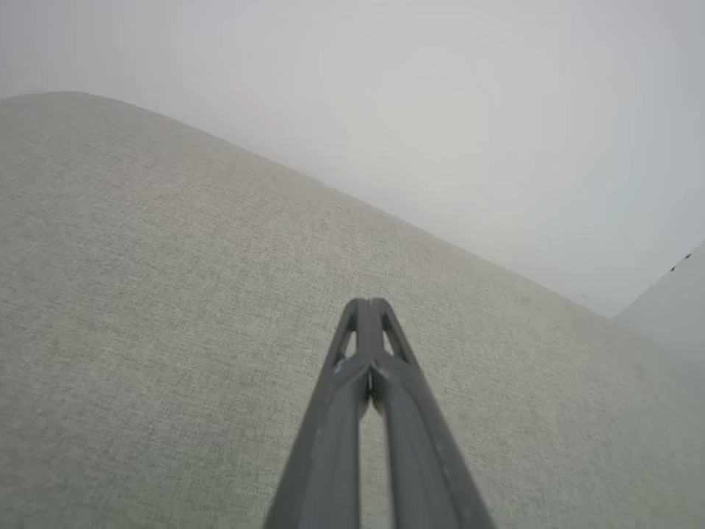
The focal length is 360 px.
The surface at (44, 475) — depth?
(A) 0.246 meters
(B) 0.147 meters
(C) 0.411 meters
B
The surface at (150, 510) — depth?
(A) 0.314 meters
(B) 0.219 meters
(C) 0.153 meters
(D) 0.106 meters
C
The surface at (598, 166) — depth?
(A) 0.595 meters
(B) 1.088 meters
A
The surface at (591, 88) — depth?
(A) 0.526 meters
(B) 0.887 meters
A
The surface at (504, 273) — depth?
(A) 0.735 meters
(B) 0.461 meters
B
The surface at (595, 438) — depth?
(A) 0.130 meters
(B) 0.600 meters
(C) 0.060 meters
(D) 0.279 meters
D
